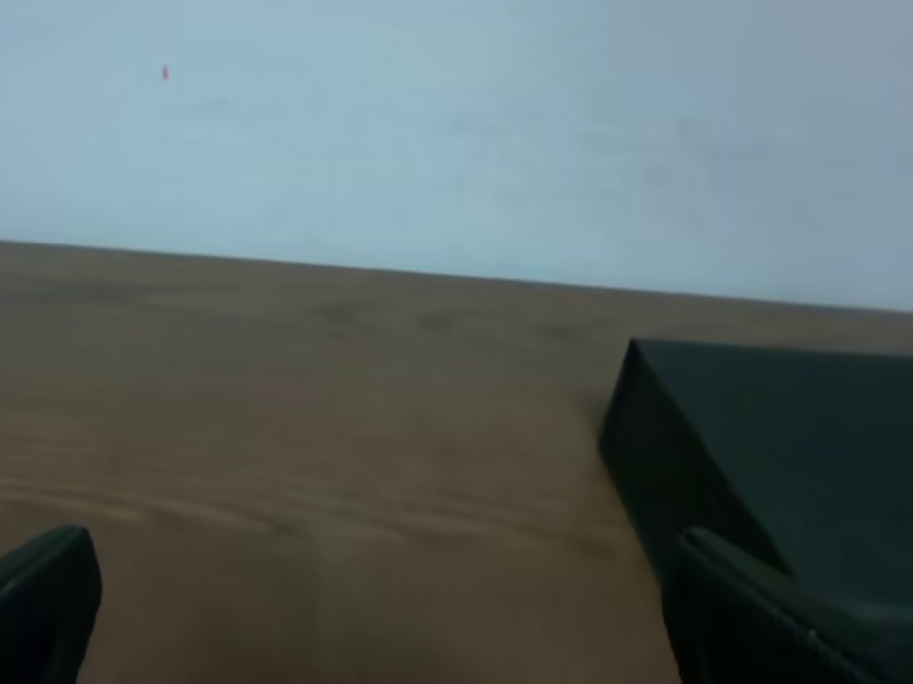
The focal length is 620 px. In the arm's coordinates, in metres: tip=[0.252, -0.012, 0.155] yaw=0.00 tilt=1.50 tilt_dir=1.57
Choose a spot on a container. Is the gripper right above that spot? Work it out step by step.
Container: pixel (799, 466)
Where the gripper would land: below the image
Gap right in the image: about 0.191 m
Gap up in the image: about 0.139 m
Image right, in the arm's axes = (cos(yaw), sin(yaw)) = (cos(0.00), sin(0.00)) = (1.000, 0.000)
Image up, in the arm's axes = (-sin(yaw), cos(yaw)) = (0.000, 1.000)
Move = gap right * image right + gap up * image up = 0.191 * (1.000, 0.000) + 0.139 * (0.000, 1.000) = (0.191, 0.139) m
Goal = tip + move = (0.252, -0.012) + (0.191, 0.139) = (0.443, 0.127) m
Length of the move = sqrt(0.191^2 + 0.139^2) = 0.236 m
Lined up (within 0.02 m)? 0.236 >= 0.02, so no
